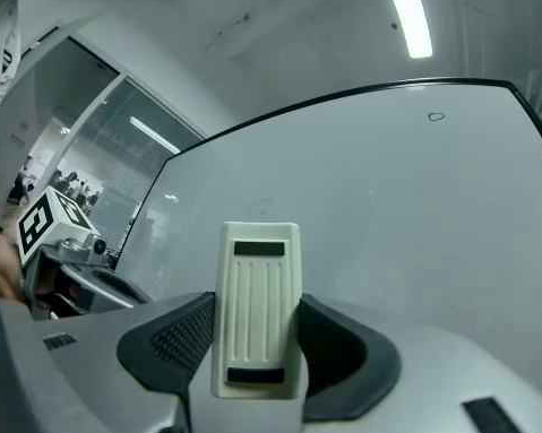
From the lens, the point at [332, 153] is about 25.1 cm away.
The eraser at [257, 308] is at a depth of 9.4 cm.
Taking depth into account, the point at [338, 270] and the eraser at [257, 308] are 11.8 cm apart.
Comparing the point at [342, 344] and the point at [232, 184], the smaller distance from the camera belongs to the point at [342, 344].
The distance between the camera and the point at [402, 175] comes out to 17.9 cm.
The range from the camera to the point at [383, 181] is 19.0 cm.
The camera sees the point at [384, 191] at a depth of 18.5 cm.
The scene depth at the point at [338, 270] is 17.8 cm.
